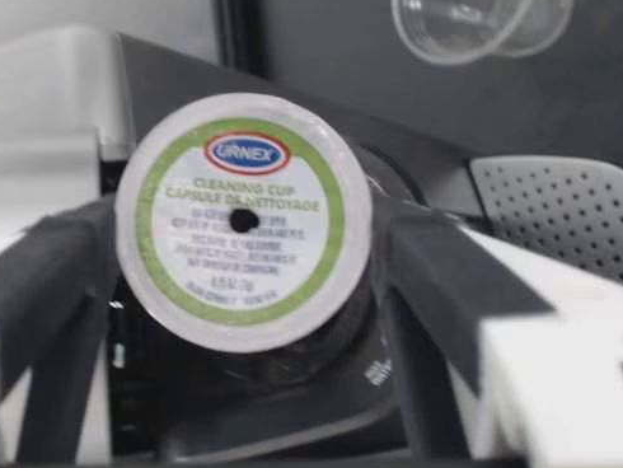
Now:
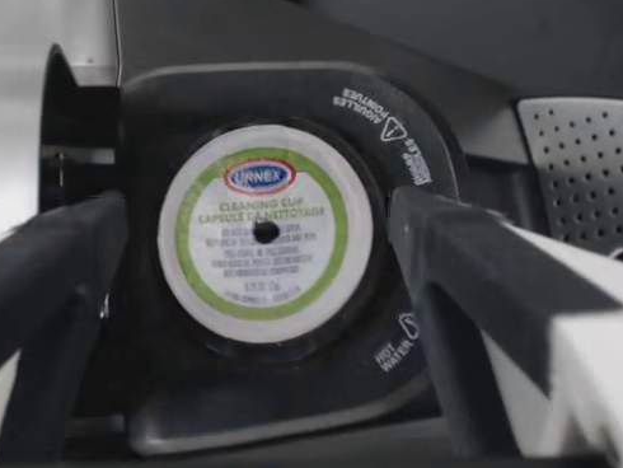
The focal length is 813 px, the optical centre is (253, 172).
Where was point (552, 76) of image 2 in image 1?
[499, 138]
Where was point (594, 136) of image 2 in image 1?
[539, 190]
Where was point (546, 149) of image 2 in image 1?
[497, 203]
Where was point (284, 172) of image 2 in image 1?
moved
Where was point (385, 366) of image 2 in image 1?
[375, 381]
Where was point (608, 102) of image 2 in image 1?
[549, 159]
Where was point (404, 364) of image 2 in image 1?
[388, 377]
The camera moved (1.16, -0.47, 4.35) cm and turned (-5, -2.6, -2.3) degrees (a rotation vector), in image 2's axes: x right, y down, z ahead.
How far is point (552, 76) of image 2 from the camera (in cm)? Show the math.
In image 1: (499, 138)
Lens distortion: small
Without the rotation = (499, 138) rotated by (5, 2.6, 2.3) degrees = (544, 76)
Parallax in x = 544 − 552 = -8 px, too small to triangulate
Depth ≈ 43.1 cm
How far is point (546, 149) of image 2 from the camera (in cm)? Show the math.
In image 1: (497, 203)
Lens distortion: small
Without the rotation = (497, 203) rotated by (5, 2.6, 2.3) degrees = (538, 143)
Parallax in x = 538 − 546 = -8 px, too small to triangulate
Depth ≈ 40.1 cm
